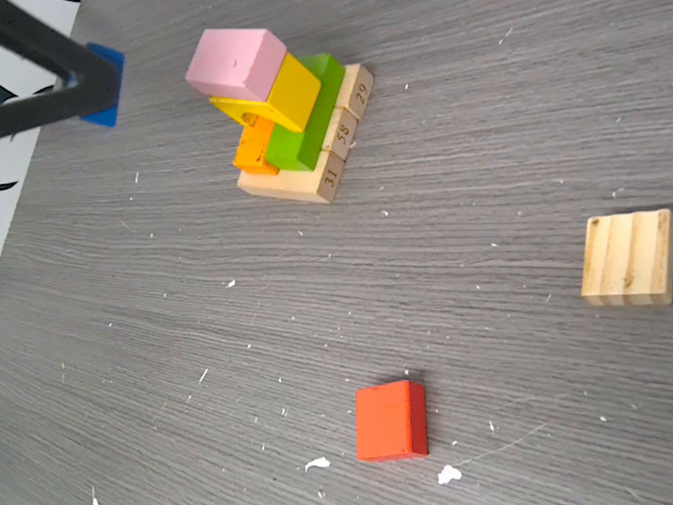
<question>i need the depth for the stepped wood block tower seen at (297, 115)
Measure in cm.</question>
<answer>31.5 cm</answer>
<question>Can you tell me which is farther away, the spot at (377, 209) or the spot at (417, 342)?</question>
<answer>the spot at (377, 209)</answer>
<question>What is the depth separation between the spot at (34, 50) and the spot at (256, 221), the farther of the two in cm?</question>
<answer>15.0 cm</answer>
